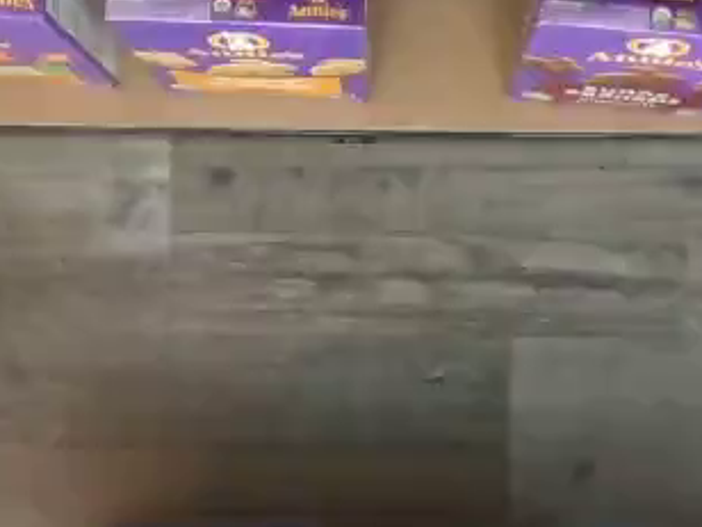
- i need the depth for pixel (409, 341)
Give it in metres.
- 0.991 metres
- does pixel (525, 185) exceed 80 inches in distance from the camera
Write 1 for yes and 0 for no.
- 0
